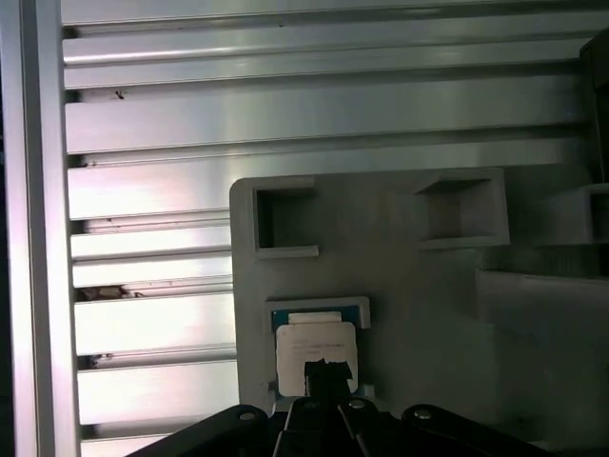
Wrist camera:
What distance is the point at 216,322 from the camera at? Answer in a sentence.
Seen from the camera, the point at 216,322 lies at a depth of 221 millimetres.

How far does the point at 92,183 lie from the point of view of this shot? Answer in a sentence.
The distance from the camera to the point at 92,183 is 223 millimetres.

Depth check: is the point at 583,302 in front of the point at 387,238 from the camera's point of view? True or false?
True

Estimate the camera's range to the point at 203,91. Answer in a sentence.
Looking through the camera, the point at 203,91 is about 228 millimetres away.

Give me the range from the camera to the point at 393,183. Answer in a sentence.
The distance from the camera to the point at 393,183 comes out to 221 millimetres.

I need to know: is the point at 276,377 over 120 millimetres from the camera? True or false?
True

